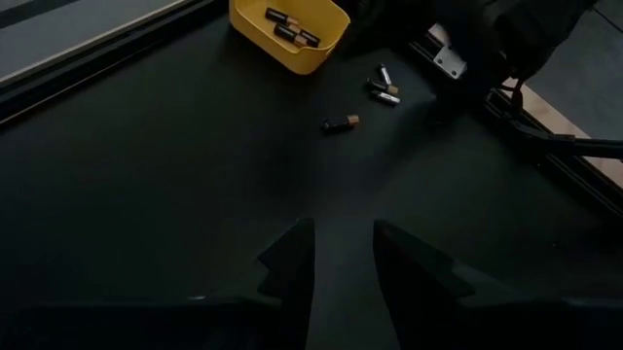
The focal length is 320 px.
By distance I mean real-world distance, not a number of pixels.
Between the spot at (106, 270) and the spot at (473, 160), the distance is nineteen inches.
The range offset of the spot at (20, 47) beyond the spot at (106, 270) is two inches.
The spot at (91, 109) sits thirteen inches from the camera.
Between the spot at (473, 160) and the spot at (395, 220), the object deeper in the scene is the spot at (473, 160).
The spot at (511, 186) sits nineteen inches from the camera.
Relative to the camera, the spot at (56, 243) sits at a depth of ten inches.
